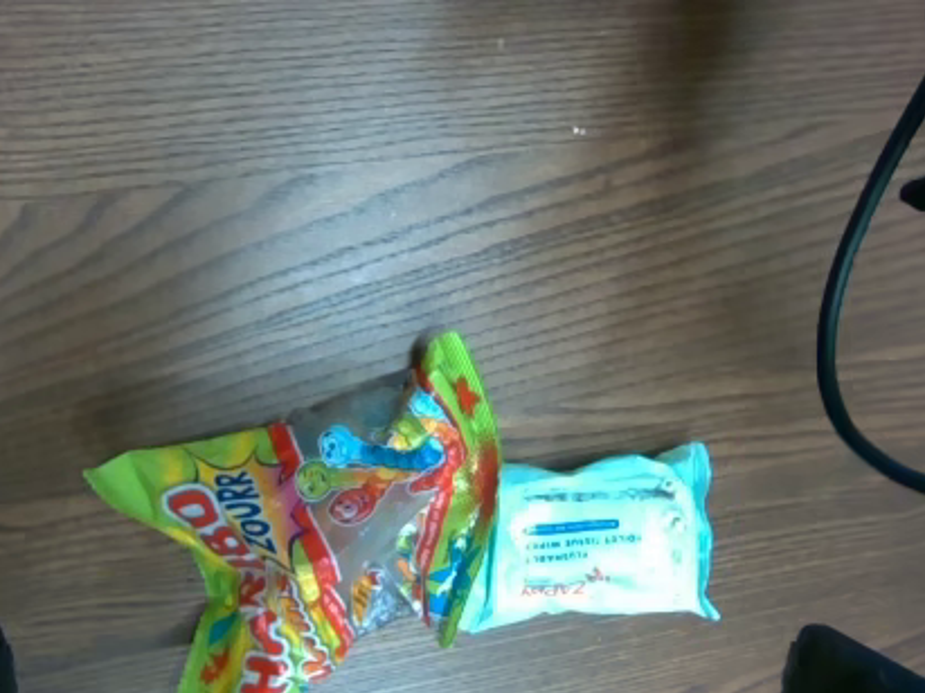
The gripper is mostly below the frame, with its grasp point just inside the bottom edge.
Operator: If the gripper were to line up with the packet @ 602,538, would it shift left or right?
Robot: right
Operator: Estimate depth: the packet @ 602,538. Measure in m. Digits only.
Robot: 0.33
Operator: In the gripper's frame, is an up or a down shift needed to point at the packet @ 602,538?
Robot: down
